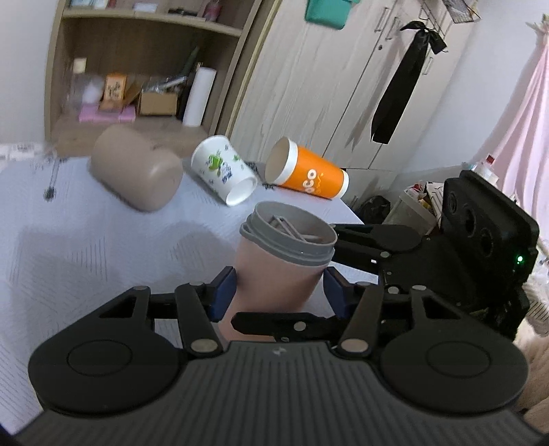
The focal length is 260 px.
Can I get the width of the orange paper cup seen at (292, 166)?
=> Around 6.8 cm.
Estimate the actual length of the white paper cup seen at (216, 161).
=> Around 10.0 cm.
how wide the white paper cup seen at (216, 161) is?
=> Around 5.8 cm.
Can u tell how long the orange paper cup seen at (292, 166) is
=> Around 14.9 cm.
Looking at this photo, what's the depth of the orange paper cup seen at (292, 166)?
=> Around 39.3 cm.
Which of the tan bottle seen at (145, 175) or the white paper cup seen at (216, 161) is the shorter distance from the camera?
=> The tan bottle.
